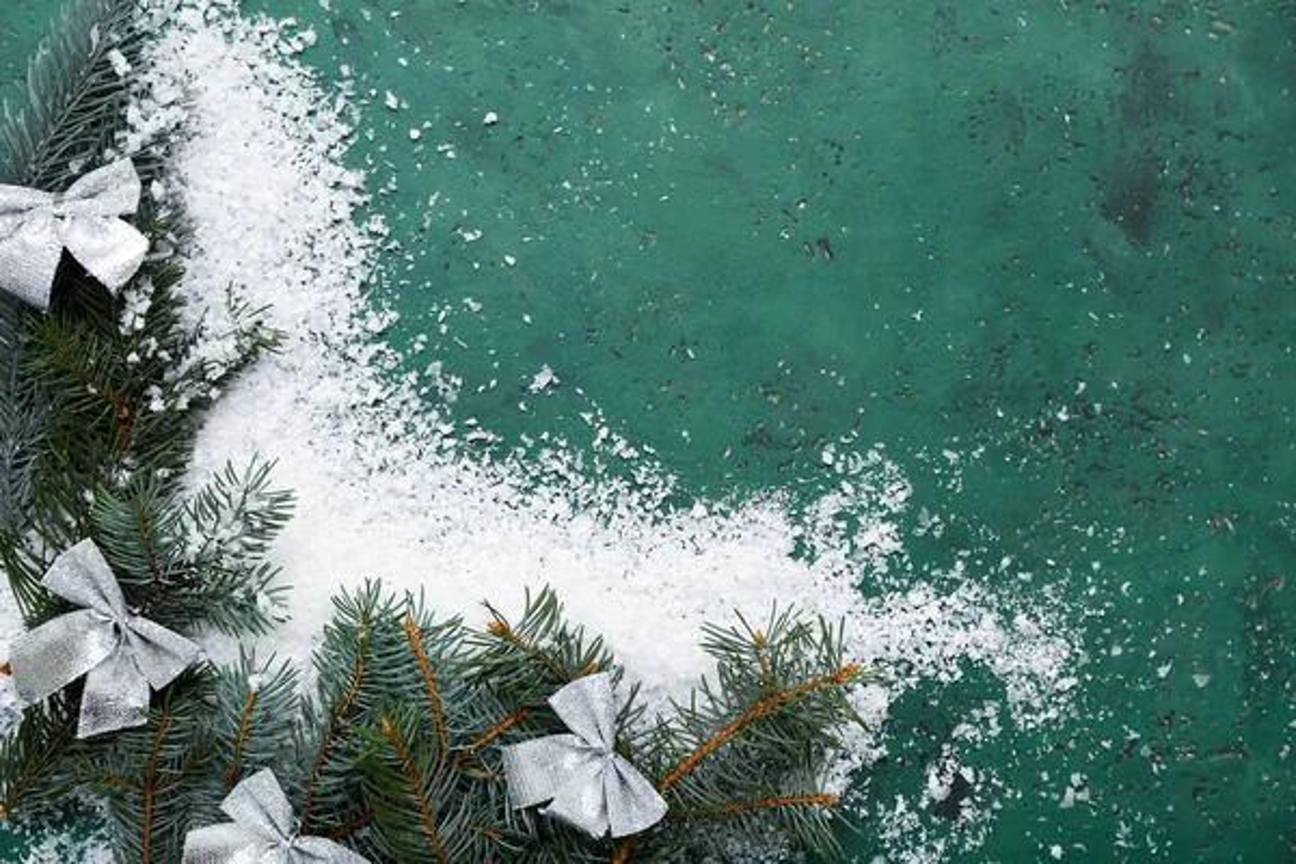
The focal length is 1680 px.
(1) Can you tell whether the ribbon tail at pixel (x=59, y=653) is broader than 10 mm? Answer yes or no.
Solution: Yes.
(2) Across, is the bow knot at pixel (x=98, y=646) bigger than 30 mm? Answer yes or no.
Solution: Yes.
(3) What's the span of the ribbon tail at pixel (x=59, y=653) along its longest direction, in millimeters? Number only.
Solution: 39
